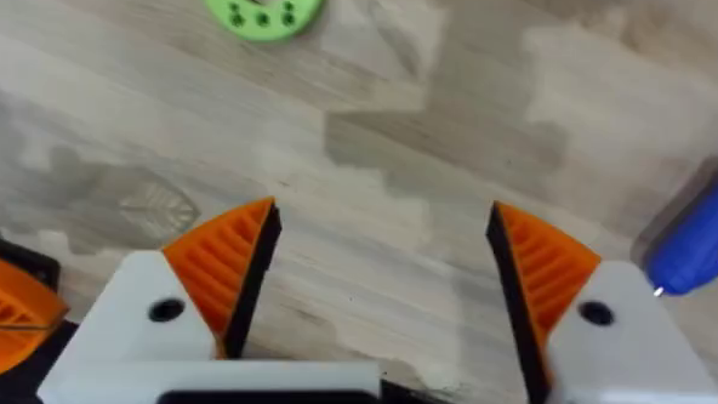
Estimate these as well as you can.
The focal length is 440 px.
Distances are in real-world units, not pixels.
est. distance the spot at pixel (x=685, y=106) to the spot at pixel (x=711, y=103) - 2 cm.
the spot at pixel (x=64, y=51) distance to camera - 37 cm.
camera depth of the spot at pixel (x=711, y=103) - 34 cm.
